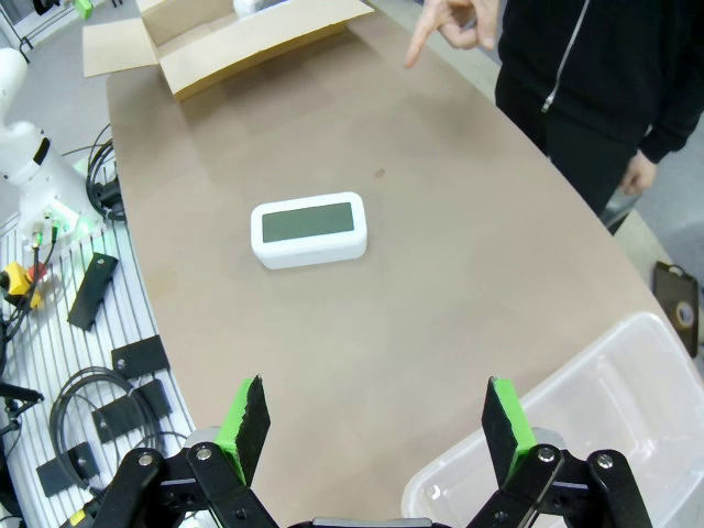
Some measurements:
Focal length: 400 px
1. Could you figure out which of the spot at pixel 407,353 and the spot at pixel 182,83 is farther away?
The spot at pixel 182,83
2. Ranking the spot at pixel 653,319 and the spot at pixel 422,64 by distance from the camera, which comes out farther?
The spot at pixel 422,64
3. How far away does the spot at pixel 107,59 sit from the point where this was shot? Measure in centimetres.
50.3 centimetres
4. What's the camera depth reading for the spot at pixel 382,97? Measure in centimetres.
53.6 centimetres
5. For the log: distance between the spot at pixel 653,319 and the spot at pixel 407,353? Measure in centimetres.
26.8 centimetres
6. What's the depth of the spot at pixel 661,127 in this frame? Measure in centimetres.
41.6 centimetres
